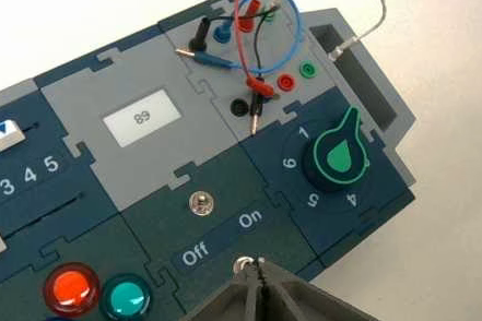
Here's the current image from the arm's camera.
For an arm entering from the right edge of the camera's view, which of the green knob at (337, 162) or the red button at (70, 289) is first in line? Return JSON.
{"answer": "the green knob"}
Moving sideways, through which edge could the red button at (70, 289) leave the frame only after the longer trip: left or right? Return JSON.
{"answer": "right"}
